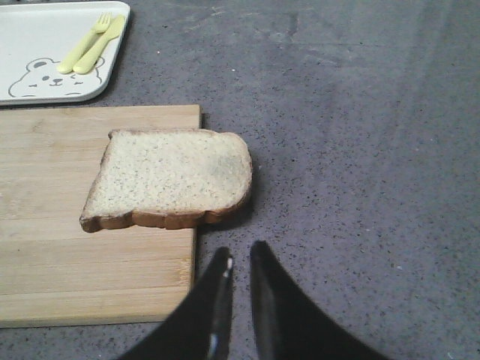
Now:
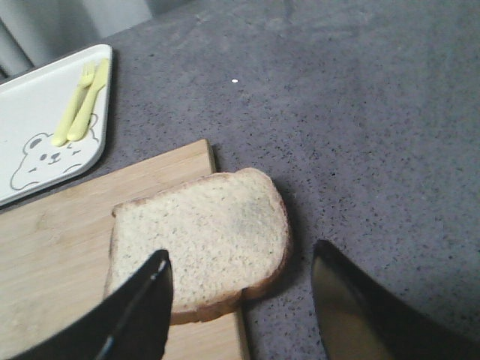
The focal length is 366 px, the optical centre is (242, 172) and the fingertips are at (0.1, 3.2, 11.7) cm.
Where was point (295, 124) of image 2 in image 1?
[273, 117]
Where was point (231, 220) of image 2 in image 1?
[208, 165]
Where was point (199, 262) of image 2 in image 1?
[176, 185]
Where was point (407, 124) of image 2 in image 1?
[357, 141]
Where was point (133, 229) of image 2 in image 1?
[125, 150]
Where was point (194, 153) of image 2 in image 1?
[187, 112]
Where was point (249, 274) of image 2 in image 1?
[213, 202]
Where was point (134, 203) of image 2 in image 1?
[130, 132]
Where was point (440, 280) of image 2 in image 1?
[346, 246]
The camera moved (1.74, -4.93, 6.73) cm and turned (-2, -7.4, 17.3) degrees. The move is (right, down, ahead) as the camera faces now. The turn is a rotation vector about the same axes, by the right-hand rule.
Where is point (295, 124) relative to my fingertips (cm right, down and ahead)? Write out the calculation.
Match in image 1: (273, 117)
Lens distortion: small
With the camera's turn undone = (273, 117) rotated by (2, 7.4, -17.3) degrees = (301, 89)
Parallax in y = 89 - 124 = -35 px
Pixels from centre = 89 - 172 = -83 px
Depth = (focal length * move down - pixels from centre * move ahead) / parallax = (366 * (-4.93) - (-83) * 6.73) / (-35) = (-1804.38 - (-558.59)) / (-35) = -1245.79 / (-35) = 35.6 cm
Right of the camera = (x - centre x) * depth / focal length = (295 - 242) * 35.6 / 366 = 5.2 cm
Down from the camera = (y - centre y) * depth / focal length = (124 - 172) * 35.6 / 366 = -4.7 cm
Offset = (right, down, depth) - fingertips = (5.2, -4.7, 35.6) - (0.1, 3.2, 11.7) = (5.1, -7.9, 23.9) cm
Is that point where the fingertips would close? no
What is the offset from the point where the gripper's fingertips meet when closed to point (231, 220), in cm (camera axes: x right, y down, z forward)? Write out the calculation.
Match in image 1: (208, 165)
Lens distortion: small
With the camera's turn undone = (208, 165) rotated by (2, 7.4, -17.3) degrees = (252, 156)
Parallax in y = 156 - 220 = -64 px
Pixels from centre = 156 - 172 = -16 px
Depth = (focal length * move down - pixels from centre * move ahead) / parallax = (366 * (-4.93) - (-16) * 6.73) / (-64) = (-1804.38 - (-107.68)) / (-64) = -1696.7 / (-64) = 26.5 cm
Right of the camera = (x - centre x) * depth / focal length = (231 - 242) * 26.5 / 366 = -0.8 cm
Down from the camera = (y - centre y) * depth / focal length = (220 - 172) * 26.5 / 366 = 3.5 cm
Offset = (right, down, depth) - fingertips = (-0.8, 3.5, 26.5) - (0.1, 3.2, 11.7) = (-0.9, 0.3, 14.8) cm
Is that point where the fingertips would close? no
